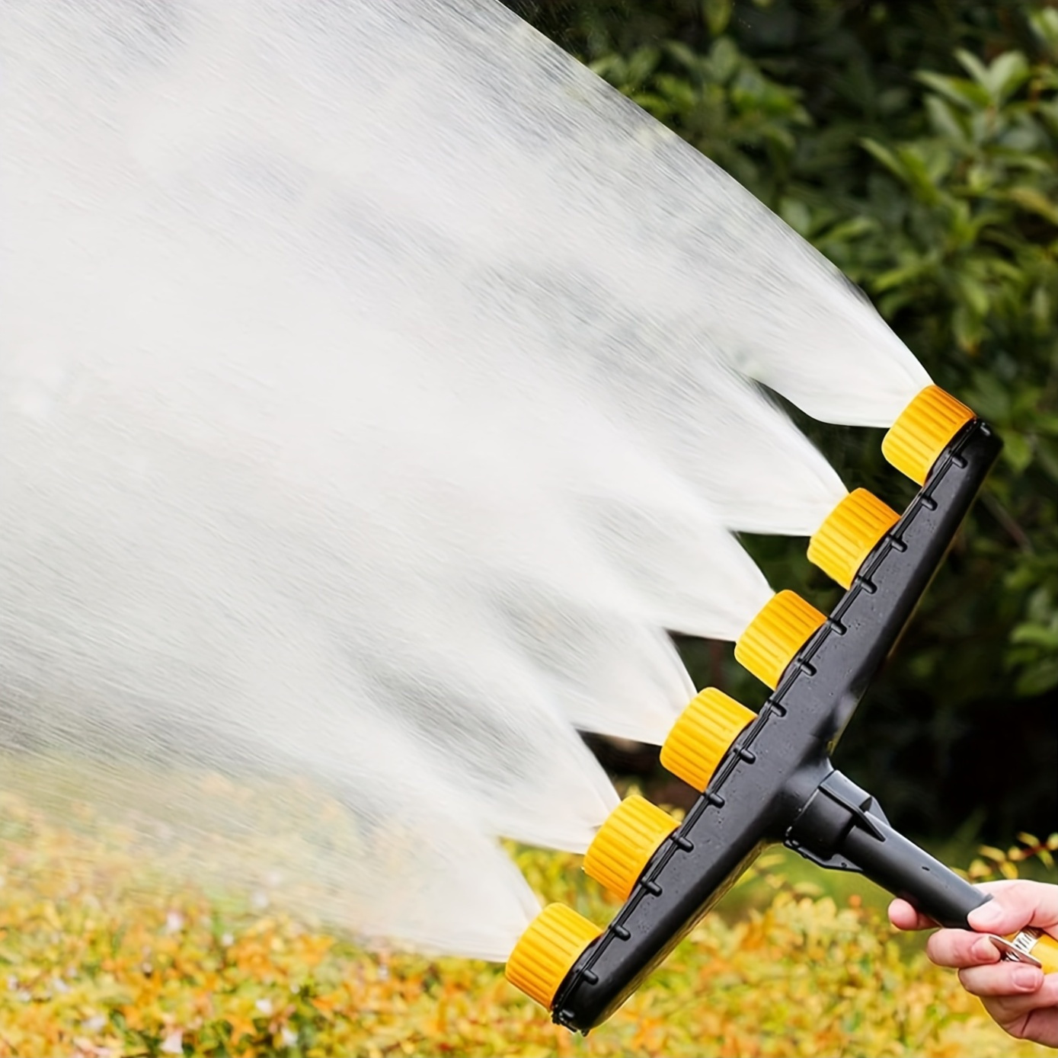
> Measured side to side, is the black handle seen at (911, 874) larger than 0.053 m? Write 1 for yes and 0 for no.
0
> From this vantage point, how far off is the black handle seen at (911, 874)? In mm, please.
about 978 mm
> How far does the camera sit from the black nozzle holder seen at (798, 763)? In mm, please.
about 951 mm
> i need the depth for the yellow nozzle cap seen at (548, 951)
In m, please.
about 0.943 m
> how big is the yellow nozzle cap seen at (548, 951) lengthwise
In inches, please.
about 1.7 in
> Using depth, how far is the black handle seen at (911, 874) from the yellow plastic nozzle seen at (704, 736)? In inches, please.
about 4.8 in
